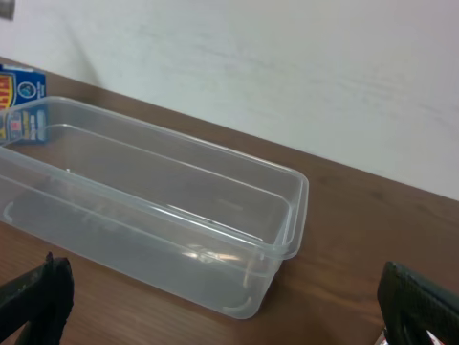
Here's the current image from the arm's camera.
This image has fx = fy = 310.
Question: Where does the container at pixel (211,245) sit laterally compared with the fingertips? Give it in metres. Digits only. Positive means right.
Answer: -0.011

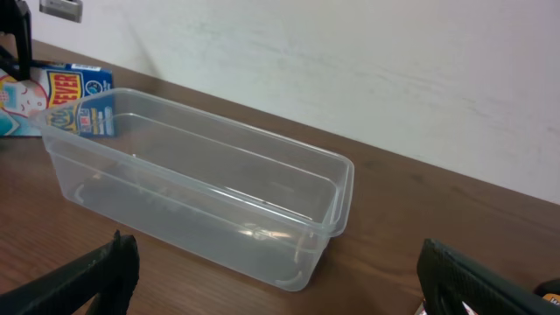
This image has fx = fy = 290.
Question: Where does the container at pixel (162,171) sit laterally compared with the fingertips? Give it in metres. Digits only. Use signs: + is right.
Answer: -0.100

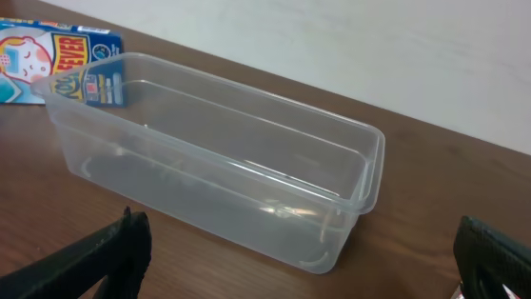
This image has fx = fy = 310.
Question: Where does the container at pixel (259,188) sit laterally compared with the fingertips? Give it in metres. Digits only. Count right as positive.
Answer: -0.033

